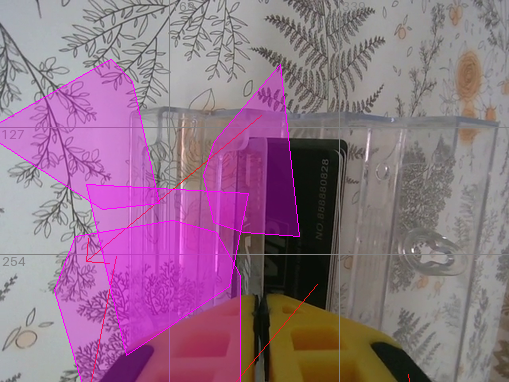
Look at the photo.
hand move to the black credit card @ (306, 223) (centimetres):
right 1.6, up 1.6 and forward 2.3
